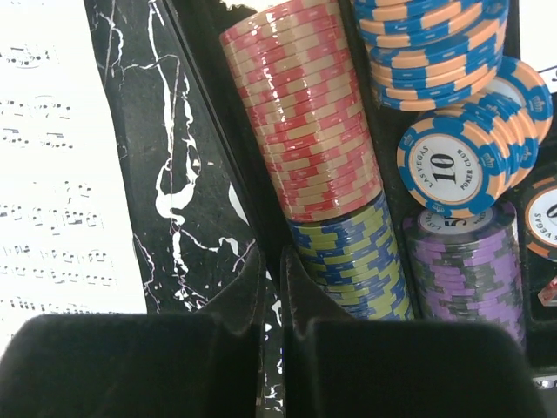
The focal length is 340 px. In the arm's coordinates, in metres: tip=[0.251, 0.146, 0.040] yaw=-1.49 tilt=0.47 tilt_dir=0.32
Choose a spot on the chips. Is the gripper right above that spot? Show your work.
Chips: pixel (305, 113)
Going straight down, the gripper lands at: (283, 228)
Offset right in the image ~ 0.012 m
Offset up in the image ~ 0.064 m
Image right, in the arm's axes = (cos(yaw), sin(yaw)) = (cos(-1.49), sin(-1.49)) = (0.081, -0.997)
Image up, in the arm's axes = (-sin(yaw), cos(yaw)) = (0.997, 0.081)
Move = offset right * image right + offset up * image up = 0.012 * (0.081, -0.997) + 0.064 * (0.997, 0.081) = (0.065, -0.007) m
Target = tip + move = (0.251, 0.146) + (0.065, -0.007) = (0.316, 0.139) m
Length of the move = sqrt(0.065**2 + (-0.007)**2) = 0.065 m
Lined up (within 0.02 m)? 0.065 >= 0.02, so no
